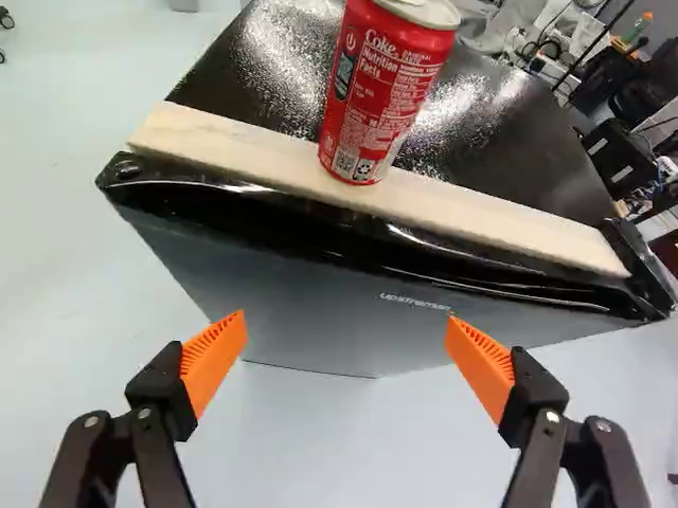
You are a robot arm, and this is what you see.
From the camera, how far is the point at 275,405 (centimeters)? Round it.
80
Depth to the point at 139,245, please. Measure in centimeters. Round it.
93
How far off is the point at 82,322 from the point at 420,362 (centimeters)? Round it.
101
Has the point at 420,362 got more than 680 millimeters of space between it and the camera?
No.
